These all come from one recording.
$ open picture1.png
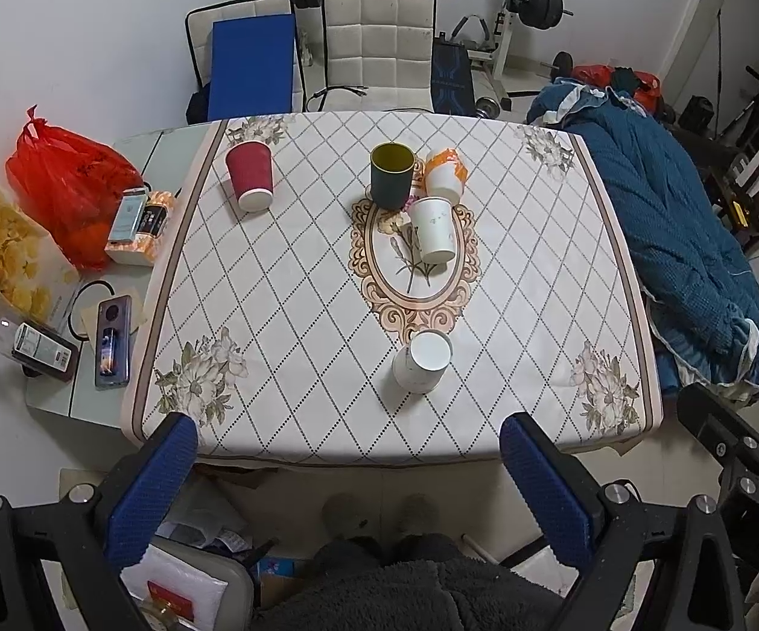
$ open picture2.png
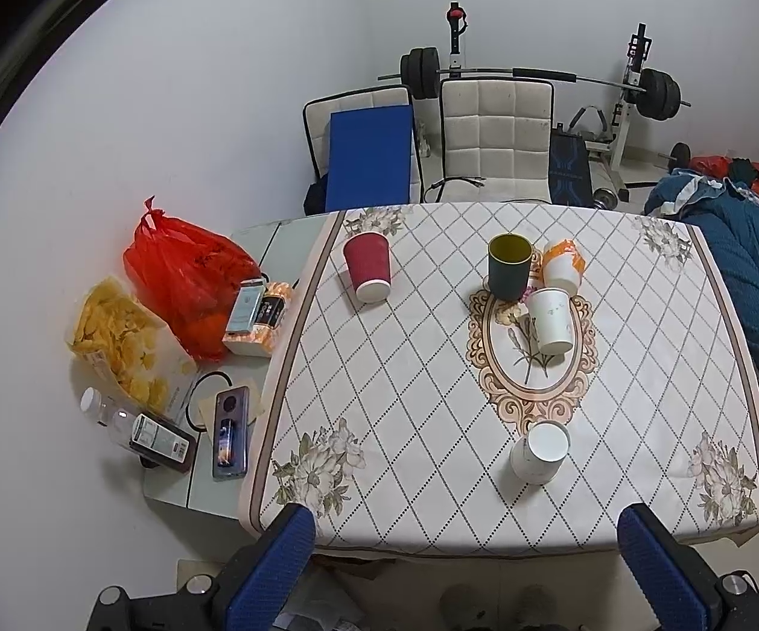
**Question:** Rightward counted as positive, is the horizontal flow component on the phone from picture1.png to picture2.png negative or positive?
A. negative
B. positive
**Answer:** B

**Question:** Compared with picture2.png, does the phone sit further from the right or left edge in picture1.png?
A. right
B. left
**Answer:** A

